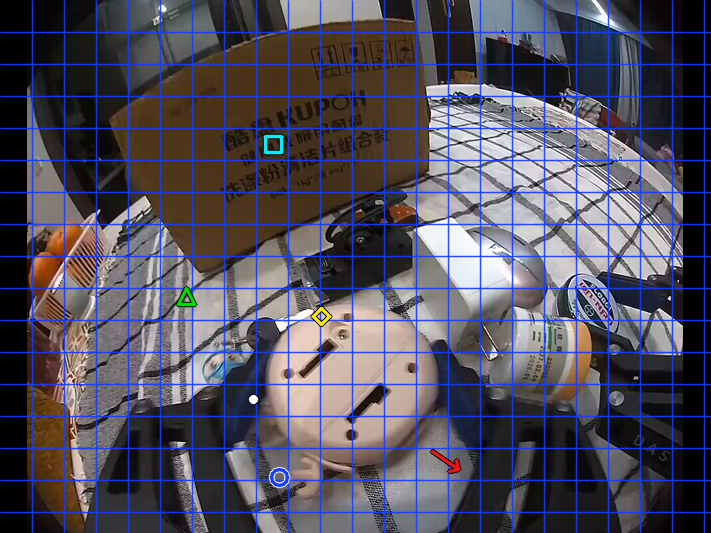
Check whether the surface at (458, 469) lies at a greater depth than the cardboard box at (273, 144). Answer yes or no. no
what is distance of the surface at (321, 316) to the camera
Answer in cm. Somewhere near 10.2 centimetres.
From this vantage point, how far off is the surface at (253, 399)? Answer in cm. Roughly 8.1 centimetres from the viewpoint.
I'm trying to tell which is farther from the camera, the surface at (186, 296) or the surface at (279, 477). The surface at (186, 296) is farther.
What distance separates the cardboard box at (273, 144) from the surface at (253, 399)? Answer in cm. approx 14.7 centimetres
